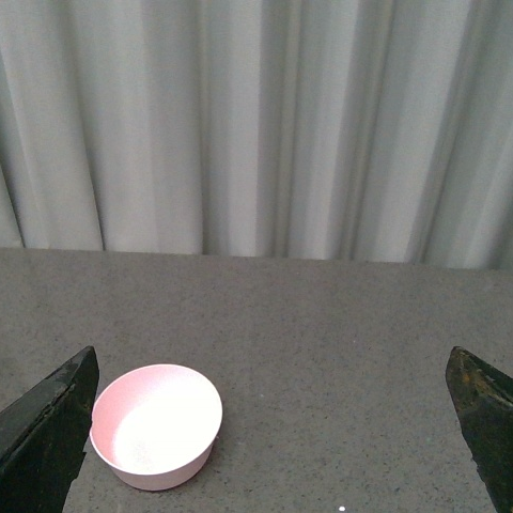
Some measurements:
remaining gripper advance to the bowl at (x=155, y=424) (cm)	21.8
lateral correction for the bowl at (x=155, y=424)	left
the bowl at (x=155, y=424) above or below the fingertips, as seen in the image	below
